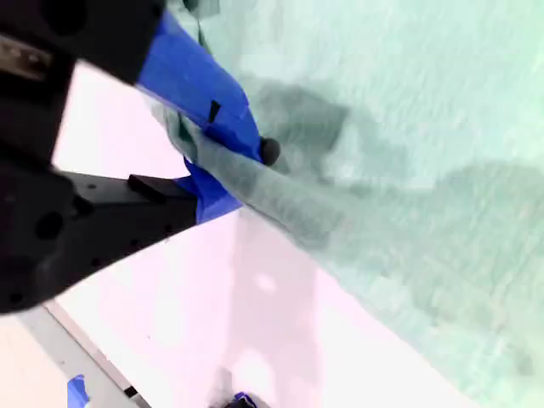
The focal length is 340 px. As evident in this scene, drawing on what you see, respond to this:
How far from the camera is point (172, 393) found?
0.228 meters

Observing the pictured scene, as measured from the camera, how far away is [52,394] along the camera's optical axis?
12.62 inches

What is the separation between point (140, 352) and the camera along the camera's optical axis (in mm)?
249

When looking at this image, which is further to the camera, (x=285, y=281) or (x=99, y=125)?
(x=99, y=125)

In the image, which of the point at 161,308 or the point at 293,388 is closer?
the point at 293,388

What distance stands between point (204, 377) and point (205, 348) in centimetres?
2.1

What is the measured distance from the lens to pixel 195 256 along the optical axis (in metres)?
0.183

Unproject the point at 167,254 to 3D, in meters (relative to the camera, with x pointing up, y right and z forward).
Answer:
(-0.028, -0.064, 0.200)

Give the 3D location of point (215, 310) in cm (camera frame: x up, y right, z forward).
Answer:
(-5.5, -3.2, 18.0)

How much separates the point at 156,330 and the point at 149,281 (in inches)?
1.36

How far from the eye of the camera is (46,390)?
1.059 ft

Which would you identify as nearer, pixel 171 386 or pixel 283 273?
pixel 283 273

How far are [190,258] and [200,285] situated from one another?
15 mm

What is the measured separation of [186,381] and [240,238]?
119mm

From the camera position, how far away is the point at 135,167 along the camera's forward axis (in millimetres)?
206

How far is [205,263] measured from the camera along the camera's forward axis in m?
0.178

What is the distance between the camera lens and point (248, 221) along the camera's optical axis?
0.151 meters
